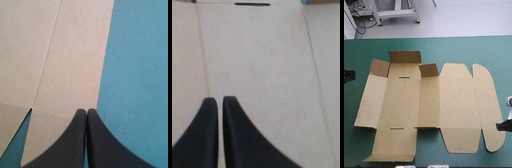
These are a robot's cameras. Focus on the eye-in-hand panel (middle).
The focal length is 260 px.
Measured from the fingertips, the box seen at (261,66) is 26.6cm away.
